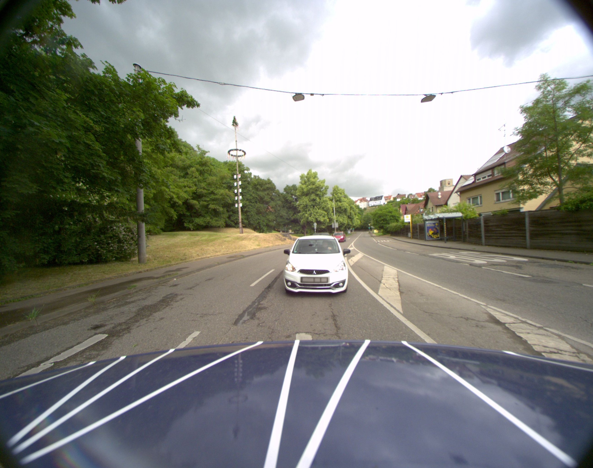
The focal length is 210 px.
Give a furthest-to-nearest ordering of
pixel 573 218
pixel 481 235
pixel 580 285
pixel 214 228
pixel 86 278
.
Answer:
pixel 214 228, pixel 481 235, pixel 573 218, pixel 86 278, pixel 580 285

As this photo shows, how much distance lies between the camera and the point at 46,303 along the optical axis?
5429 millimetres

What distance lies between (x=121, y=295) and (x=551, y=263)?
15.5 meters

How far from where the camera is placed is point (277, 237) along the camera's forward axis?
28577 mm

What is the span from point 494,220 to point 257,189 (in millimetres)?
54151

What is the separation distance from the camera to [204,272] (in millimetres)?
9466

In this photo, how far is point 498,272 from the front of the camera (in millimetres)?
7741

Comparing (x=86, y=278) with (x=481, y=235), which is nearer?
(x=86, y=278)

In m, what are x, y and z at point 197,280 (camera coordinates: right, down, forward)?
(-3.88, 1.69, 8.05)

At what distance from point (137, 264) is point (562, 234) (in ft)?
66.0

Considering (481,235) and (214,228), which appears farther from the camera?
(214,228)

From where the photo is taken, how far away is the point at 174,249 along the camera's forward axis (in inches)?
627

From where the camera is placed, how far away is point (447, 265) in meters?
9.83

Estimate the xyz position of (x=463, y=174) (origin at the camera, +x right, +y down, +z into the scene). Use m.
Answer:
(31.08, -11.55, 39.12)

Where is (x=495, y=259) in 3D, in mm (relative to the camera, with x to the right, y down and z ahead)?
(9826, 1122, 10332)

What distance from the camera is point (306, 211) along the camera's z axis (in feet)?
148

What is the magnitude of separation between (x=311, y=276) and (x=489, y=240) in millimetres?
15637

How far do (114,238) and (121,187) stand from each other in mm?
5148

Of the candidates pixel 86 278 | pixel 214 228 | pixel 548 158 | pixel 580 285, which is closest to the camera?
pixel 580 285

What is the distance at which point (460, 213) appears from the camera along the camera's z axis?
19332mm

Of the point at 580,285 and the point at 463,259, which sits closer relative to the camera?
the point at 580,285

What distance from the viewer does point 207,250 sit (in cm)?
1601

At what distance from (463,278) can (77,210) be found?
13155 mm
